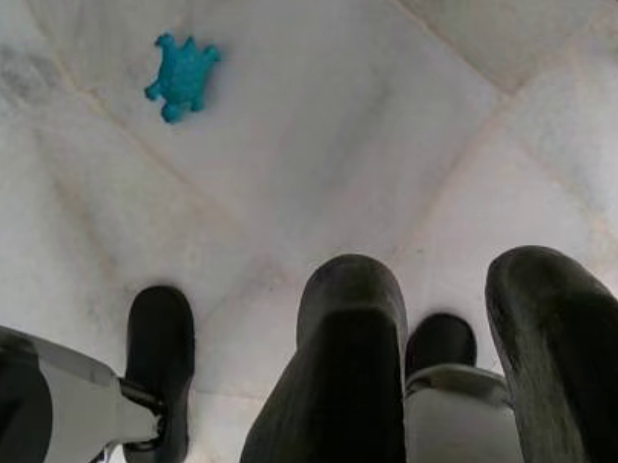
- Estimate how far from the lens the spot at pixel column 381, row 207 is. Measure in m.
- Approximately 0.635 metres.
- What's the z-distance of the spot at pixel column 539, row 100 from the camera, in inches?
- Roughly 24.2 inches from the viewpoint.
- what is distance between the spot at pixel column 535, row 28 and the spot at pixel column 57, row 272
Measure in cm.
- The distance is about 56.5 centimetres.
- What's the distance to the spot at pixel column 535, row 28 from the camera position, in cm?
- The depth is 61.7 centimetres.
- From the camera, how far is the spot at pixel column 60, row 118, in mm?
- 697 millimetres or so.
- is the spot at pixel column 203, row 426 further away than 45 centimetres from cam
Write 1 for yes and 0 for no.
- 1
